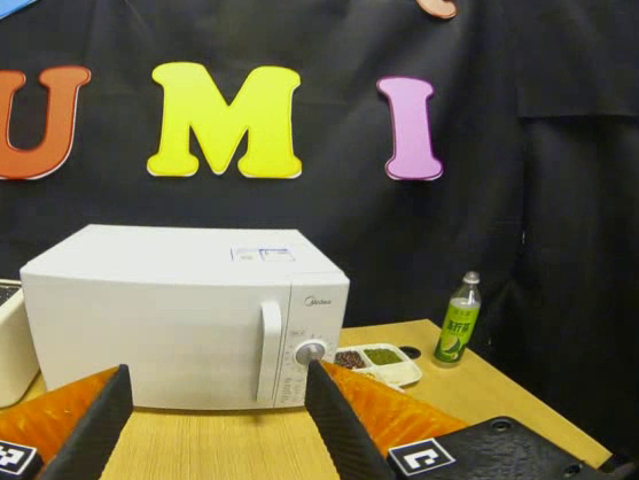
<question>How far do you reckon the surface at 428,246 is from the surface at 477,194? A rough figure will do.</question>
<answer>22 centimeters</answer>
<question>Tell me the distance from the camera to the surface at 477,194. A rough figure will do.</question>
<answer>95 centimeters</answer>
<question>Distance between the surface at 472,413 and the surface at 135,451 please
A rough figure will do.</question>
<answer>47 centimeters</answer>
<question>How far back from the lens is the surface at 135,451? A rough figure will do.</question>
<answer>32 centimeters</answer>
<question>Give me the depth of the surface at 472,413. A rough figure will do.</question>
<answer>48 centimeters</answer>
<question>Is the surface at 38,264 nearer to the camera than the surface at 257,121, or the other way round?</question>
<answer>The surface at 38,264</answer>
